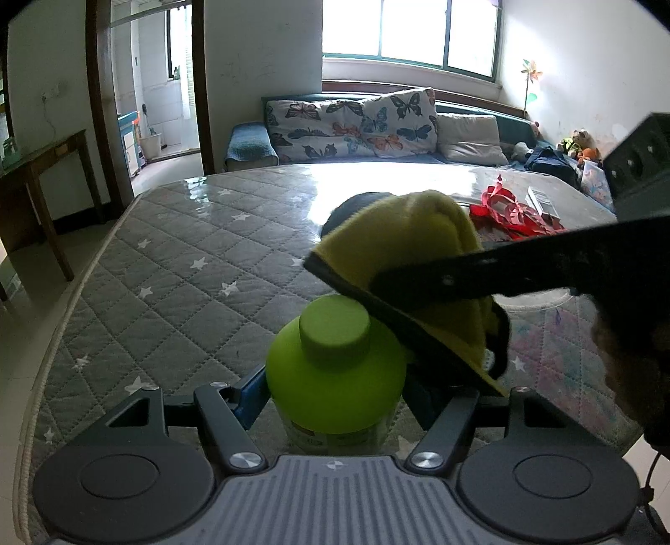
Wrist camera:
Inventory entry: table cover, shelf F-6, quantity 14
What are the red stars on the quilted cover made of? The stars are white, not red; their material isn't clear.
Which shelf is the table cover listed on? Shelf F-6
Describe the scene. A black gripper is working over a table with a grey quilted cover patterned with white stars, with a bright green-topped container and a yellow cloth close to the camera. Something red lies farther back on the table. Behind it are a blue sofa with cushions, a window and an open doorway.
i need the depth for the sofa at (355, 125) 1.707 m
Of the point at (540, 201) and the spot at (319, 60), which lies nearer to the camera? the point at (540, 201)
